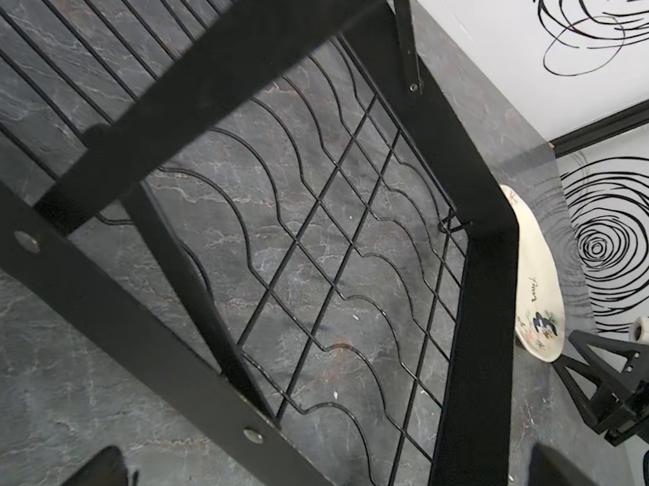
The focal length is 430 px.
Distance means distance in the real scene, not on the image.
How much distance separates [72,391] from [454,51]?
0.594m

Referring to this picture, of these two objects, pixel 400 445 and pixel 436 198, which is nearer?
pixel 400 445

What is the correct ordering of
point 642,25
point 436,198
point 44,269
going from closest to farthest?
point 44,269
point 436,198
point 642,25

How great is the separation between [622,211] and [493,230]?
0.561 m

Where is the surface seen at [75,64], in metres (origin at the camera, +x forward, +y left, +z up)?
(0.202, 0.118, 0.080)

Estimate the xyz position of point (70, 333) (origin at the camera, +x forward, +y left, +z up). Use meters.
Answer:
(0.179, 0.104, -0.034)

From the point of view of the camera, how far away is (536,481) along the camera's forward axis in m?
0.090

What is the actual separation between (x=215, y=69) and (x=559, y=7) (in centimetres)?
71.2

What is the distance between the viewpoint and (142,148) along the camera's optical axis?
0.090 meters

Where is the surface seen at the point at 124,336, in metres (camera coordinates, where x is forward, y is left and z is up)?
(0.146, 0.067, -0.029)

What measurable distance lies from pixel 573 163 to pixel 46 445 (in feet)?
3.161

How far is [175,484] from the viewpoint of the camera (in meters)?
0.194

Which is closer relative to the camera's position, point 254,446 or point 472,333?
point 254,446

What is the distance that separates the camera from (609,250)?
78.9cm

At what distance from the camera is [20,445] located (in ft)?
0.525

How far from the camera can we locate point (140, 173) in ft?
0.315

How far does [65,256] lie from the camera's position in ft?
0.406

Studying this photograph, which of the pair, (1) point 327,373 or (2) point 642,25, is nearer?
(1) point 327,373

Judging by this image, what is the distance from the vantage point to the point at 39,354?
17.1 cm

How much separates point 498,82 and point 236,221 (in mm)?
658

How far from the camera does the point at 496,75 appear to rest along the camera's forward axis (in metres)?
0.722

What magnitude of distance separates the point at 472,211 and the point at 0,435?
1.187 ft

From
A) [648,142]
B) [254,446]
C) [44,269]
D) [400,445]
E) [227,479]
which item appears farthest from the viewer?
[648,142]
